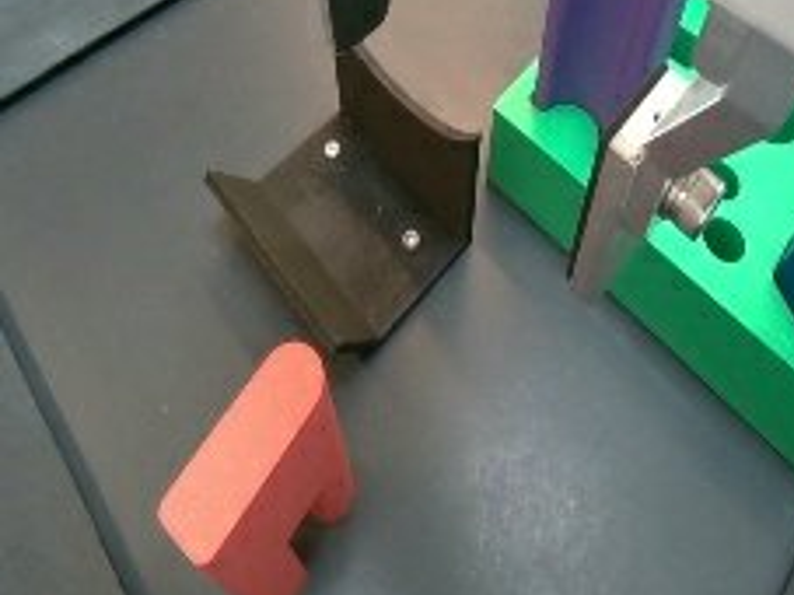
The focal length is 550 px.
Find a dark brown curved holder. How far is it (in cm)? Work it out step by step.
Position in the image: (327, 229)
Endpoints: (309, 140), (437, 279)
Size in the image = sqrt((437 - 309)^2 + (279 - 140)^2) = 189 px
True size: about 11.7 cm
Depth = focal length * true size / size in the image = 550 * 11.7 / 189 = 34.0 cm
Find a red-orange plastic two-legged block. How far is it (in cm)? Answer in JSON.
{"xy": [274, 456], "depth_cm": 18.3}
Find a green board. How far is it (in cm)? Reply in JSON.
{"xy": [715, 302], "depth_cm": 27.2}
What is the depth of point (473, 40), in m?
0.427
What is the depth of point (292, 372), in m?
0.196
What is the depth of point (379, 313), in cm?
31.3
